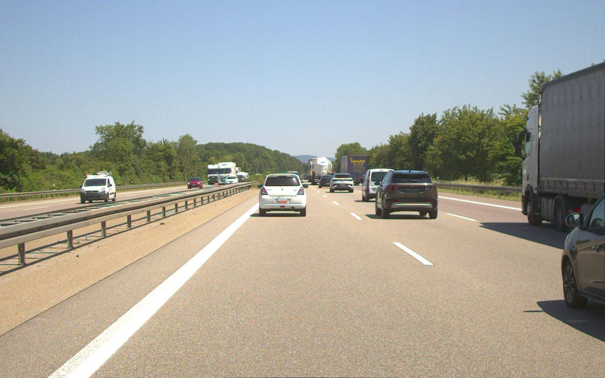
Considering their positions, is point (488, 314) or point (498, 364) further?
point (488, 314)

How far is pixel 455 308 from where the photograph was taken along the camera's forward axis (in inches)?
479

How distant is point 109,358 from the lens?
927 centimetres

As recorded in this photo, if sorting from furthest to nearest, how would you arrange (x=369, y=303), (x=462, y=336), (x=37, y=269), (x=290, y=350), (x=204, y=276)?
1. (x=37, y=269)
2. (x=204, y=276)
3. (x=369, y=303)
4. (x=462, y=336)
5. (x=290, y=350)

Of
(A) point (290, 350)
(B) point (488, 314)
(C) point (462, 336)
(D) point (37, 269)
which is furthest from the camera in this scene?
(D) point (37, 269)

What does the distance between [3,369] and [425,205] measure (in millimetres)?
27367

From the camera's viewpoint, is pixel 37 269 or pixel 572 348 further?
pixel 37 269

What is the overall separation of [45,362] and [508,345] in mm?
4016

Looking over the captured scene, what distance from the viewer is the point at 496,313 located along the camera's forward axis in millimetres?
11791

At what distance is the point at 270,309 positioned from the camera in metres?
12.2

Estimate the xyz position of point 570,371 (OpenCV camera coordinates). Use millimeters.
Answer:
(2105, 1441, 8418)

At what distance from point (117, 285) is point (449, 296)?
14.7ft

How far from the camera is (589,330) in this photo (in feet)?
34.7

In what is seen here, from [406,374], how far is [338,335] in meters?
2.02

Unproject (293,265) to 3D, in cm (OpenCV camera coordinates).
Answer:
(-12, 131, 1774)

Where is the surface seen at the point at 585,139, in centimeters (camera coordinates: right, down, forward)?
(714, -115, 2701)

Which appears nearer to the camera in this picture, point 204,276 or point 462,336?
point 462,336

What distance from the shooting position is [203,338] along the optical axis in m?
10.1

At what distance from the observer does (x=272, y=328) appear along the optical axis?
10.7 m

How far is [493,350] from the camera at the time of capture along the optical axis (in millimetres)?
9388

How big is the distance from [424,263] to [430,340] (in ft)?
27.2

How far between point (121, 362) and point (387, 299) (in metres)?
5.09

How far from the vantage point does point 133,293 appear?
13.7m
